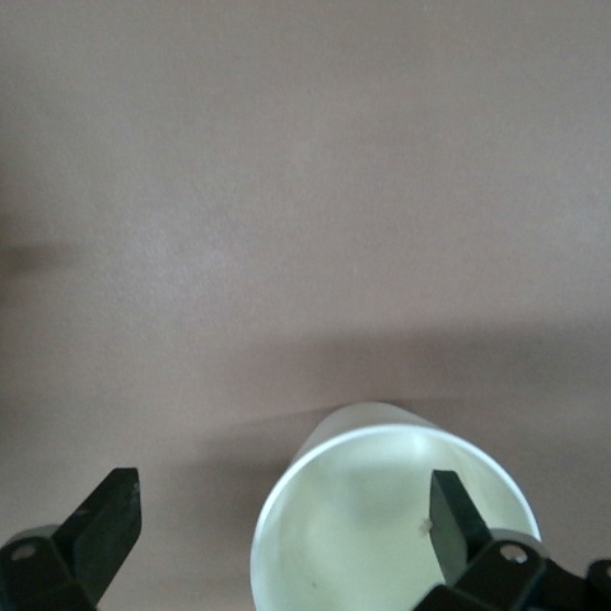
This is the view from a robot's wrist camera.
The distance from the gripper fingertips to the cup near (341, 541) is what?
Answer: Looks like 0.053 meters.
